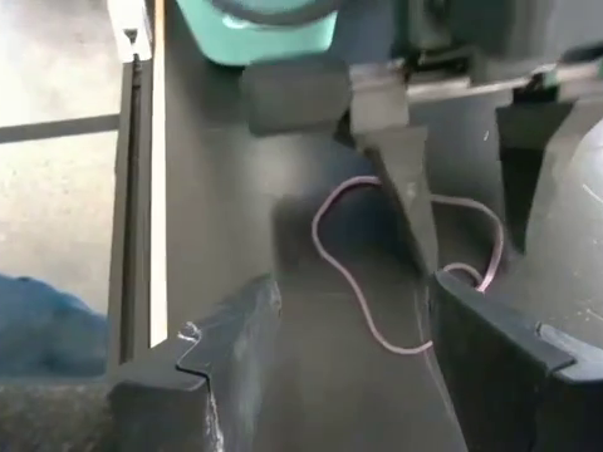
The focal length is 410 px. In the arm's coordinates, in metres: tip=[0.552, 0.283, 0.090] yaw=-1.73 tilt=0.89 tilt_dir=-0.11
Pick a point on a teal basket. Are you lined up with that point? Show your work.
Teal basket: at (238, 43)
Spot straight below the gripper: (357, 364)
Error right in the image ≈ -0.066 m
Error up in the image ≈ 0.182 m
Image right, in the arm's axes = (cos(yaw), sin(yaw)) = (cos(-1.73), sin(-1.73)) = (-0.159, -0.987)
Image up, in the arm's axes = (-sin(yaw), cos(yaw)) = (0.987, -0.159)
Move = error right × image right + error up × image up = -0.066 × (-0.159, -0.987) + 0.182 × (0.987, -0.159) = (0.190, 0.036) m
New position = tip + move = (0.552, 0.283) + (0.190, 0.036) = (0.742, 0.319) m
Length of the move = √(0.190² + 0.036²) = 0.193 m
Lined up (within 0.02 m)? 0.193 ≥ 0.02, so no
